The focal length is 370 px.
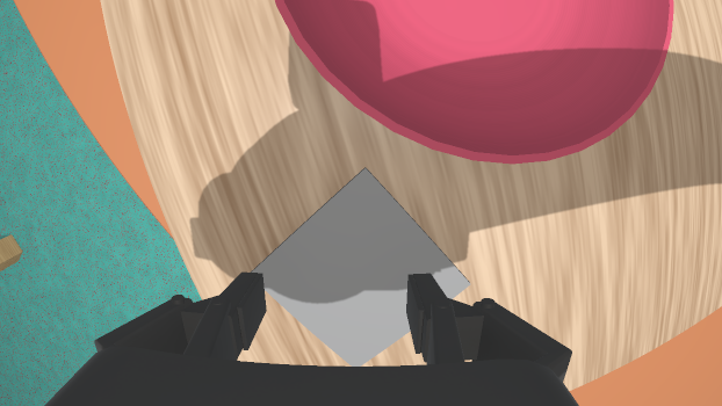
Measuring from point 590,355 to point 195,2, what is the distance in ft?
1.012

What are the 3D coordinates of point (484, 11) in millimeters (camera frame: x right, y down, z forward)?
(56, -87, 148)

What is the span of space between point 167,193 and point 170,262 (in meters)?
0.979

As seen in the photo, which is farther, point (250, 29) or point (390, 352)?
point (390, 352)

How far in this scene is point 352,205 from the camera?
0.172 m

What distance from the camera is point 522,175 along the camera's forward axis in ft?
0.562

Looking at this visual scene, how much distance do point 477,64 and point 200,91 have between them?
0.130 meters

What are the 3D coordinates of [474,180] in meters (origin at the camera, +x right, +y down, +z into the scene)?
(0.054, -0.011, 0.172)

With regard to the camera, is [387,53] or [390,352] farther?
[390,352]

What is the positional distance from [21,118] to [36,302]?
0.732 metres

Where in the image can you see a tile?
(355, 270)

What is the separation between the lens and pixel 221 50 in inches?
6.19

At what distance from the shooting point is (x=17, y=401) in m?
1.270

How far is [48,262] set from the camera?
40.39 inches

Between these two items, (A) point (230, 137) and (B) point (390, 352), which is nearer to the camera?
(A) point (230, 137)

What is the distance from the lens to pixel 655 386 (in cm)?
21.5

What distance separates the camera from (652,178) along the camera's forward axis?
0.171 metres

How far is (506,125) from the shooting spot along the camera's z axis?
0.453ft
